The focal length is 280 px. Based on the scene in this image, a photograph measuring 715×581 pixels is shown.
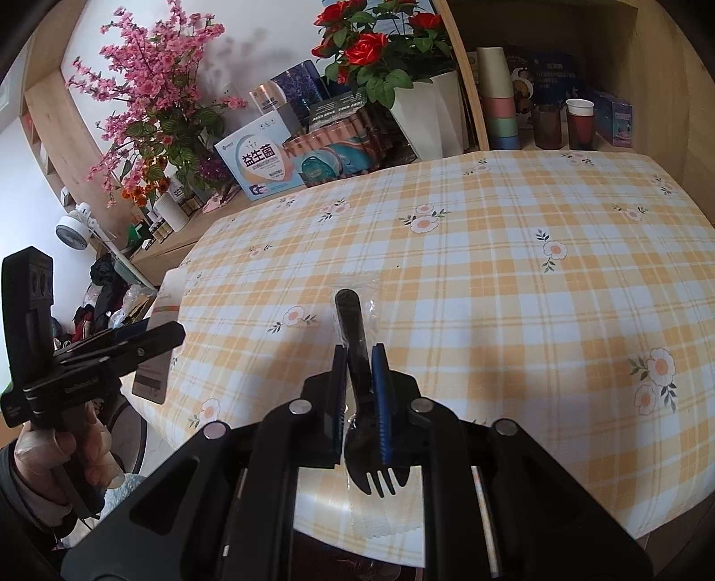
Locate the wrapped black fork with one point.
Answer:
[358, 353]

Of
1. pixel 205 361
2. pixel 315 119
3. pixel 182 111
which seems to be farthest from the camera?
pixel 182 111

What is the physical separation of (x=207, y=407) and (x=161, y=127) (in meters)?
1.105

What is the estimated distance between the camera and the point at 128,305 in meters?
1.031

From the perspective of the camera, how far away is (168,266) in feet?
3.817

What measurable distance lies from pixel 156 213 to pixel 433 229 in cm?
173.9

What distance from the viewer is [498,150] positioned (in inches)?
17.04

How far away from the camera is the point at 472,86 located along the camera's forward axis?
1.162 feet

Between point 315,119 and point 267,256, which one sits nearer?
point 267,256

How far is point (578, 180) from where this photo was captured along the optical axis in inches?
11.95

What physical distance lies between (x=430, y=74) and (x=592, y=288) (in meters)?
0.440

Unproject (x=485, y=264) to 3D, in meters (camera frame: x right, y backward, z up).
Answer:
(0.138, -0.276, 0.024)

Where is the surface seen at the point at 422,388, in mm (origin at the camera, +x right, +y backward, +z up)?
(54, -215, -85)

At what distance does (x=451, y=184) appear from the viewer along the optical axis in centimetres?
40.7

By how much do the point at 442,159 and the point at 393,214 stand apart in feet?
0.641

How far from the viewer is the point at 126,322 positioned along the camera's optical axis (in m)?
0.900

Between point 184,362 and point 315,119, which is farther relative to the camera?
point 315,119

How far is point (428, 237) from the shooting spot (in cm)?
34.1
